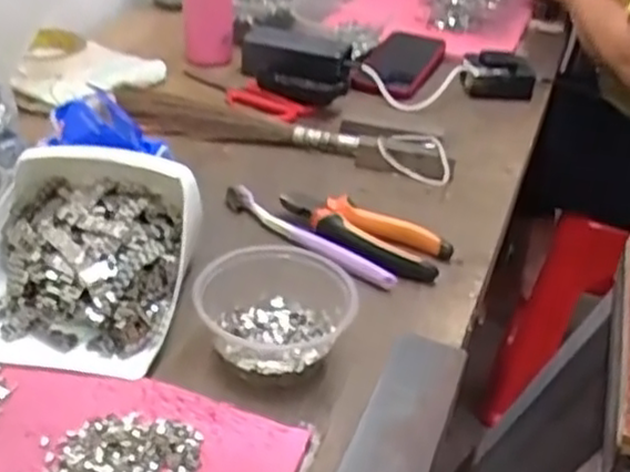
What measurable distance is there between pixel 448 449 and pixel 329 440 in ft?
3.235

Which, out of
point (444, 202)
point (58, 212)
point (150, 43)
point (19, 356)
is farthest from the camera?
point (150, 43)

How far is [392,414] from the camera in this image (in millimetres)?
479

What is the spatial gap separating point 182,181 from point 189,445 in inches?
7.99

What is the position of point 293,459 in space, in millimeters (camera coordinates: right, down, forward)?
(-13, 131, 440)

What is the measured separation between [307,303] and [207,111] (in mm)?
325

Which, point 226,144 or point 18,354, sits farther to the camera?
point 226,144

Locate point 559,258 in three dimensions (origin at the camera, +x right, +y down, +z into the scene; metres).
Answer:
(0.415, 0.039, 1.307)

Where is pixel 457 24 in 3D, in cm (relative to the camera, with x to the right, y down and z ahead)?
(21.6, -32.1, 115.7)

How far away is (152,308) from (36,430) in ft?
0.396

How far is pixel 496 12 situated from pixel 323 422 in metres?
0.899

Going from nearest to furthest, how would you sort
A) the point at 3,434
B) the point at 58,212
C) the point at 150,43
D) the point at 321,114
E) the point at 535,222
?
1. the point at 3,434
2. the point at 58,212
3. the point at 321,114
4. the point at 150,43
5. the point at 535,222

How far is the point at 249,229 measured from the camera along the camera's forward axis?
66.3 centimetres

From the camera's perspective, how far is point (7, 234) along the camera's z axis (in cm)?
54.0

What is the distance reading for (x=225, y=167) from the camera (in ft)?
2.484

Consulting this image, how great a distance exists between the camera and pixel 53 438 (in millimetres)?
431

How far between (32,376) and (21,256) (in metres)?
0.097

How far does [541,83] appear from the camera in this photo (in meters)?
0.962

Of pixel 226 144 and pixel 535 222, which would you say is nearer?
pixel 226 144

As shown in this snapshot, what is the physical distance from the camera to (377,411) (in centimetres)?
47.9

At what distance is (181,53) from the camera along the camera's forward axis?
0.988m

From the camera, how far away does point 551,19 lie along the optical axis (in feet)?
4.010

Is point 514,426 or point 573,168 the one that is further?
point 573,168
